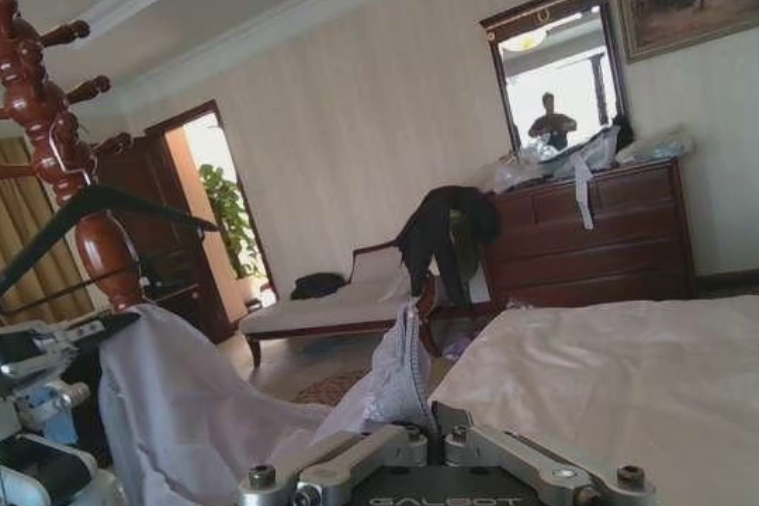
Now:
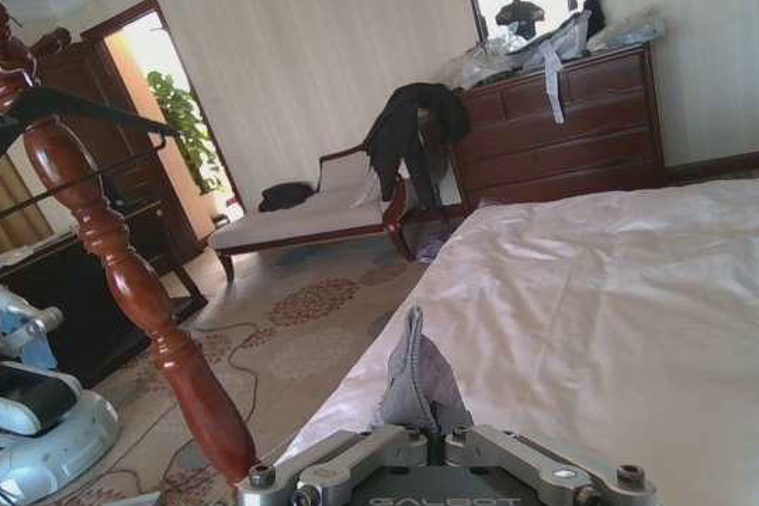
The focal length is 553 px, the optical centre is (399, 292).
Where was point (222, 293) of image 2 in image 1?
[248, 377]
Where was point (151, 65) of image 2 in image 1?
[204, 158]
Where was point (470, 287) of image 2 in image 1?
[493, 391]
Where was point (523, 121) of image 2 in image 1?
[553, 226]
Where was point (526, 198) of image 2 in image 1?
[553, 303]
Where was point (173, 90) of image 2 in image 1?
[222, 181]
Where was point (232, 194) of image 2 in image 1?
[267, 280]
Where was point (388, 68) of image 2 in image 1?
[424, 170]
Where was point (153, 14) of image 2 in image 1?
[211, 115]
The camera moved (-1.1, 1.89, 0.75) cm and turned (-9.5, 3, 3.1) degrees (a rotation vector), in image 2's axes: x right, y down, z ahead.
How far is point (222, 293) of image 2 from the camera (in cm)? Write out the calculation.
In image 1: (248, 377)
Lens distortion: small
Corrected for the turn = (248, 377) rotated by (9.5, -3, -3.1) degrees = (221, 294)
Parallax in x = 221 − 222 = -1 px, too small to triangulate
Depth by eye ≈ 406.7 cm
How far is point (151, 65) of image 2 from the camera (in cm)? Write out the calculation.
In image 1: (204, 158)
Lens distortion: small
Corrected for the turn = (204, 158) rotated by (9.5, -3, -3.1) degrees = (149, 65)
Parallax in x = 149 − 151 = -2 px, too small to triangulate
Depth by eye ≈ 508.3 cm
